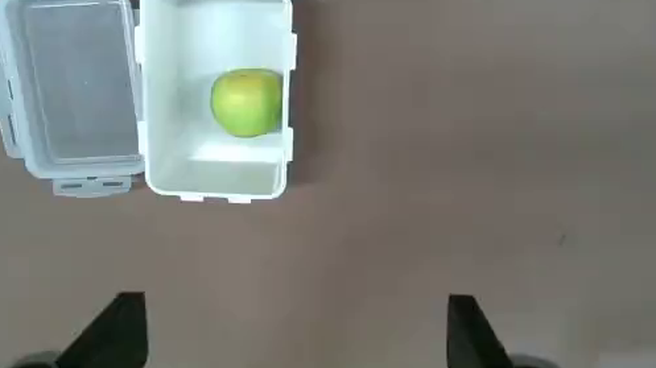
Question: Does nudging the translucent lid at (66, 79) on its right side, as the camera sees it, move it closer or farther, relative to the small round yellow-green apple at (248, 102)?
Answer: farther

Question: If the translucent lid at (66, 79) swapped spots with whatever lies at the centre of the frame, would the translucent lid at (66, 79) head right or left?
Answer: right

